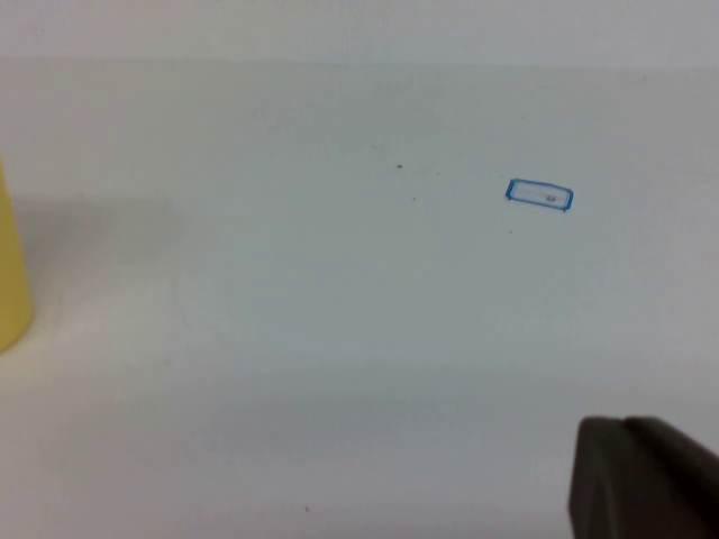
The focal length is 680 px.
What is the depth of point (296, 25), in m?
0.490
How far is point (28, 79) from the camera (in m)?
0.473
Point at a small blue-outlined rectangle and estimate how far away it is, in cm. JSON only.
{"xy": [539, 197], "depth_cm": 39.4}
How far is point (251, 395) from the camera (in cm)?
28.7
